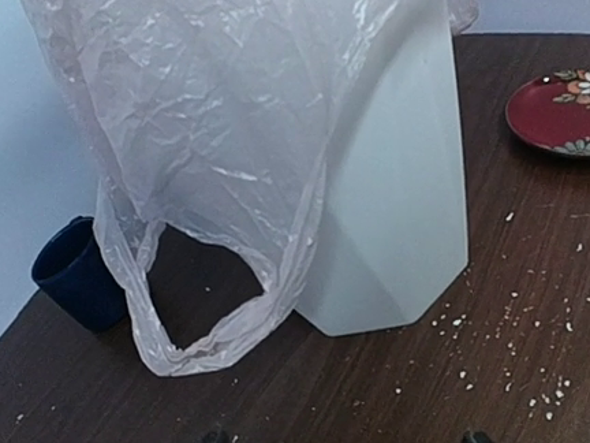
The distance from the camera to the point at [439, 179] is 25.9 cm.
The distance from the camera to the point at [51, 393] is 40.3 cm.
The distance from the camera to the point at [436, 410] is 25.0 cm.
